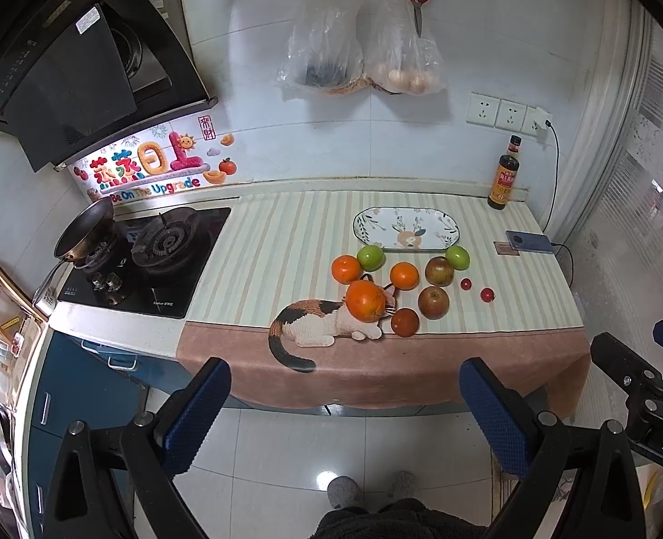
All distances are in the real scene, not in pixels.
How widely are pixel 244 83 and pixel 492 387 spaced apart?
2.579 feet

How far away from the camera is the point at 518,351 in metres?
0.48

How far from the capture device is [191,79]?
483mm

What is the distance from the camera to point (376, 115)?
25.59 inches

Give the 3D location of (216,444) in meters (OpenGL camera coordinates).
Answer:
(-0.550, -0.813, -1.049)

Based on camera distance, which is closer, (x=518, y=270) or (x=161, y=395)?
(x=518, y=270)

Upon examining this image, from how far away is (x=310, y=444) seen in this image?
41.12 inches

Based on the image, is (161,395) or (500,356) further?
(161,395)

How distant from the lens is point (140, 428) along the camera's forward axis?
0.204ft

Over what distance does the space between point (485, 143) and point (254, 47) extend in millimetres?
676

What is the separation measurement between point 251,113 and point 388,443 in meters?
1.32

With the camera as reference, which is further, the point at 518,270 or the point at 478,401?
the point at 518,270

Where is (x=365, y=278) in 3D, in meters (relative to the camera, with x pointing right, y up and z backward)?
(0.077, -0.020, -0.632)

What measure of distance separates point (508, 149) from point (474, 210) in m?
0.22

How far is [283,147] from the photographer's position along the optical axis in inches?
29.52

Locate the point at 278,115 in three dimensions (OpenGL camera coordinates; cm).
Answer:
(-14.7, 41.7, -66.7)

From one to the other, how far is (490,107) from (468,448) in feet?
4.30

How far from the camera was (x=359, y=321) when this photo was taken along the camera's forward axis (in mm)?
561

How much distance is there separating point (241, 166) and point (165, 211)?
35.5 cm

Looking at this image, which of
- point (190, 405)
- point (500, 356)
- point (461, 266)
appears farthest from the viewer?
point (461, 266)

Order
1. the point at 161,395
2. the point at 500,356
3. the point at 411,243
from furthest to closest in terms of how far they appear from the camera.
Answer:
the point at 161,395, the point at 411,243, the point at 500,356

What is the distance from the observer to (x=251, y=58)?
1.737 ft

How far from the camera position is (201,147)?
74.4 centimetres
